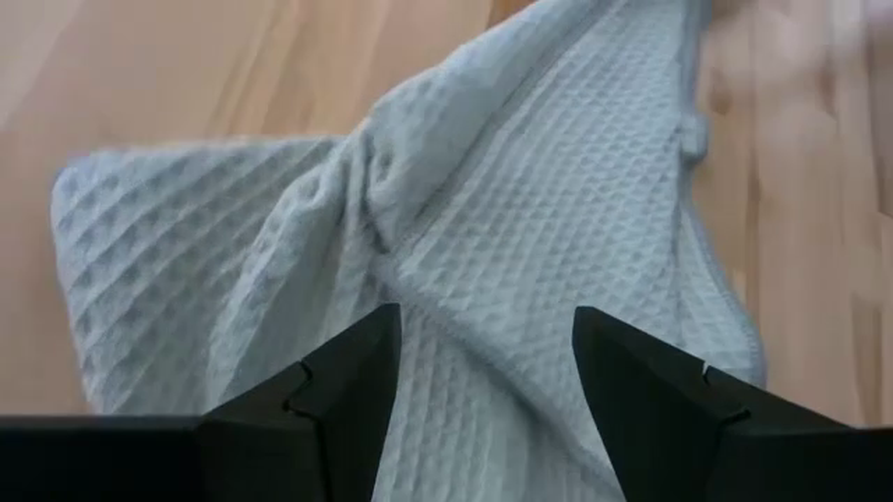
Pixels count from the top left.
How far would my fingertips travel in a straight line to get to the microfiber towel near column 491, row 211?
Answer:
Approx. 90 mm
